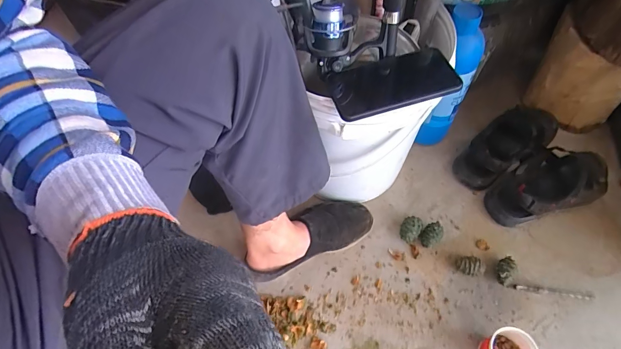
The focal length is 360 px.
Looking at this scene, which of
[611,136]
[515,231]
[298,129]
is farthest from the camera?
[611,136]

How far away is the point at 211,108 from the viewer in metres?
0.346

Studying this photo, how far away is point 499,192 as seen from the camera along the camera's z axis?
28.03 inches

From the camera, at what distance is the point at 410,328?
64.5 centimetres

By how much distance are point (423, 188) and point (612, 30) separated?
44.6 cm

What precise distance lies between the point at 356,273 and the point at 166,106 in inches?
19.07

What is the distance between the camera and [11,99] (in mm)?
251

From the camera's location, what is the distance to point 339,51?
1.440 feet

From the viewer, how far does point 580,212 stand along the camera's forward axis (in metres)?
0.733

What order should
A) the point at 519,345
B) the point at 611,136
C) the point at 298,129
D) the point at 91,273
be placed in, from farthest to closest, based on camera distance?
the point at 611,136, the point at 519,345, the point at 298,129, the point at 91,273

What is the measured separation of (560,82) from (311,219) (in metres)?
0.599

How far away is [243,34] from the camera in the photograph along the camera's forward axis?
33.0 centimetres

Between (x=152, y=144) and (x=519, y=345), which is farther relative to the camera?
(x=519, y=345)

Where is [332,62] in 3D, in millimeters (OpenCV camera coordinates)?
(28, -138, 442)

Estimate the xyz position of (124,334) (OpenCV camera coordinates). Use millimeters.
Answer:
(-75, 64, 152)

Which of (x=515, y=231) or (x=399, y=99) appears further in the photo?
(x=515, y=231)

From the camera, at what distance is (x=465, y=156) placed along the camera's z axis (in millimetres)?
757

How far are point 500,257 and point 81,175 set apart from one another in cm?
69.7

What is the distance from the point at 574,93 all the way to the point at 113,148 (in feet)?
2.854

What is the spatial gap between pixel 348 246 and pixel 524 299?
0.333 metres

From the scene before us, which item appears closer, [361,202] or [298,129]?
[298,129]

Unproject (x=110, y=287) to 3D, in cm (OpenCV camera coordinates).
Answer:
(-8.6, 4.8, 16.2)

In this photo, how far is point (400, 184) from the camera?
2.534ft
